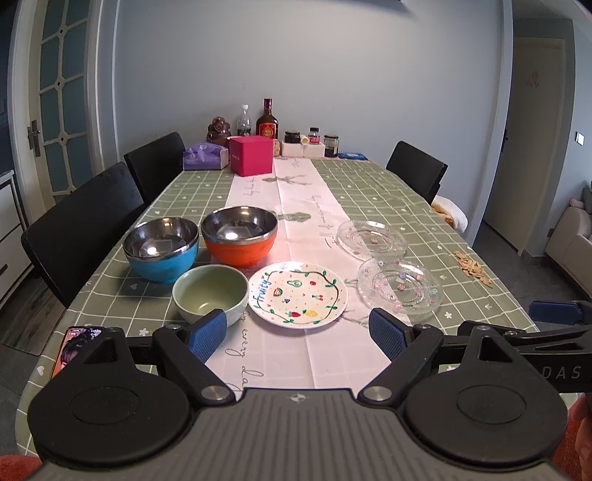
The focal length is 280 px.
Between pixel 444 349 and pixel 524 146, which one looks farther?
pixel 524 146

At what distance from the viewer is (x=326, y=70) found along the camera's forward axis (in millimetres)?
1040

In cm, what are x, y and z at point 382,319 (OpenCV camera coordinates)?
(4.1, 3.6, 12.7)

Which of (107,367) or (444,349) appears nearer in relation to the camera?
(107,367)

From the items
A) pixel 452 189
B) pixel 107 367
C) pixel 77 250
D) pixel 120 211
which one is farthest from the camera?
pixel 452 189

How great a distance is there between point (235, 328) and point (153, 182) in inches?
25.12

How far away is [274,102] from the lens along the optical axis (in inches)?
43.15

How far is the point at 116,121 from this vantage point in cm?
103.7

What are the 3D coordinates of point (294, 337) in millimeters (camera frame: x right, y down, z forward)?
(-3, 114, 336)

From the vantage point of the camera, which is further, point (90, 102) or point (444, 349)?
point (90, 102)

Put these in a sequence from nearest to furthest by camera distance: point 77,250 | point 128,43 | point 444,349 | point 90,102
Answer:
point 444,349
point 77,250
point 128,43
point 90,102

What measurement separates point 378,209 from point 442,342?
2.114 ft

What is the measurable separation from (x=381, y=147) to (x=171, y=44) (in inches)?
44.08

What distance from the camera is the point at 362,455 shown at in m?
0.04

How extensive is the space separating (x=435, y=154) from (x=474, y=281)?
3.550 feet

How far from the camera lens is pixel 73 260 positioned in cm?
36.9

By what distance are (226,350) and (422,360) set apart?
0.922 feet

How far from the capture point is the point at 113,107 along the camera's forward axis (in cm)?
99.3

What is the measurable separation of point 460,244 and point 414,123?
0.90 m

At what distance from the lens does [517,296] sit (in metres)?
1.49

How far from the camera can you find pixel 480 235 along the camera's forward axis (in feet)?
7.41

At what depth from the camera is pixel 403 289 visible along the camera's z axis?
42.7cm

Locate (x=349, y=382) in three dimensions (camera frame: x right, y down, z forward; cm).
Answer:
(5.9, 15.2, 28.0)
